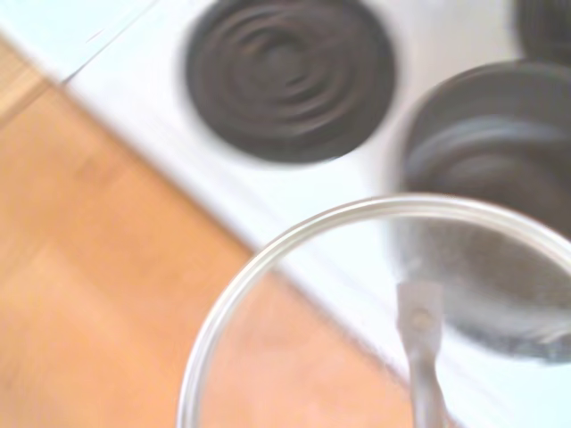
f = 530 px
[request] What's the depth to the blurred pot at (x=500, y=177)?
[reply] 396 mm.
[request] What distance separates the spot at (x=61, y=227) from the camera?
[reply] 397 mm.
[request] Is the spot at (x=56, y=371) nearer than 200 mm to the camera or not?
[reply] No.
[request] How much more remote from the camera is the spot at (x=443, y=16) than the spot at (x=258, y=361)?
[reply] 84 mm.
